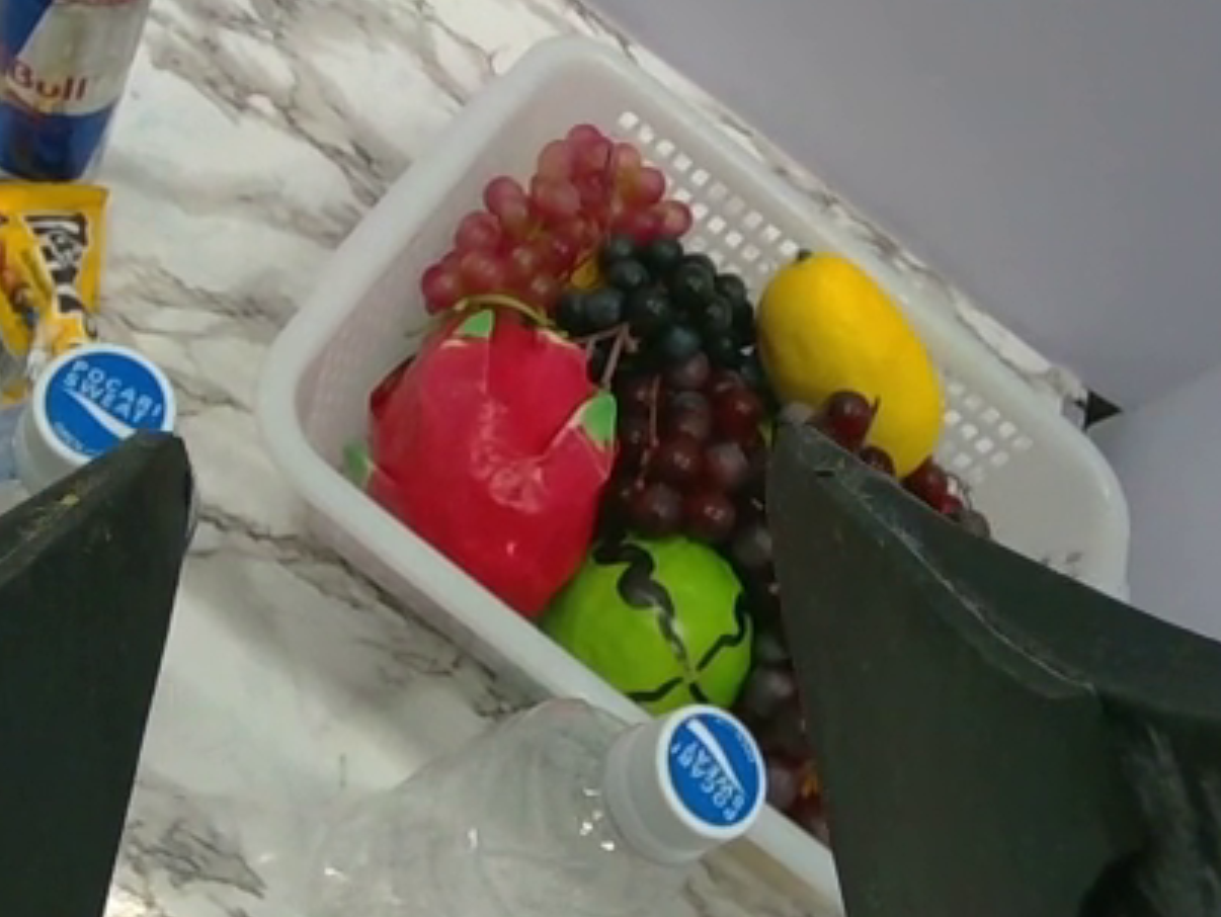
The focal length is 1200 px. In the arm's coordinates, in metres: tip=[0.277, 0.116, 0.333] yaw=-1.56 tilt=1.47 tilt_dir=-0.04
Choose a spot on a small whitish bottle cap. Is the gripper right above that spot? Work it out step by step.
Small whitish bottle cap: at (684, 772)
Spot straight below the gripper: (81, 847)
Gap right in the image ≈ 0.100 m
Gap up in the image ≈ -0.009 m, after correcting for the viewing angle (in raw pixels, the point is above the landing spot)
Image right, in the arm's axes = (cos(yaw), sin(yaw)) = (cos(-1.56), sin(-1.56)) = (0.011, -1.000)
Image up, in the arm's axes = (-sin(yaw), cos(yaw)) = (1.000, 0.011)
Move = gap right * image right + gap up * image up = 0.100 * (0.011, -1.000) + (-0.009) * (1.000, 0.011) = (-0.008, -0.100) m
New position = tip + move = (0.277, 0.116) + (-0.008, -0.100) = (0.269, 0.016) m
Distance to move = sqrt((-0.008)^2 + (-0.100)^2) = 0.100 m
Lined up (within 0.02 m)? 0.100 >= 0.02, so no
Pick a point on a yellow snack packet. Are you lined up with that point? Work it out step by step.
Yellow snack packet: at (22, 241)
Spot straight below the gripper: (81, 847)
Gap right in the image ≈ -0.063 m
Gap up in the image ≈ 0.199 m
Image right, in the arm's axes = (cos(yaw), sin(yaw)) = (cos(-1.56), sin(-1.56)) = (0.011, -1.000)
Image up, in the arm's axes = (-sin(yaw), cos(yaw)) = (1.000, 0.011)
Move = gap right * image right + gap up * image up = -0.063 * (0.011, -1.000) + 0.199 * (1.000, 0.011) = (0.198, 0.065) m
New position = tip + move = (0.277, 0.116) + (0.198, 0.065) = (0.475, 0.181) m
Distance to move = sqrt(0.198^2 + 0.065^2) = 0.208 m
Lined up (within 0.02 m)? 0.208 >= 0.02, so no
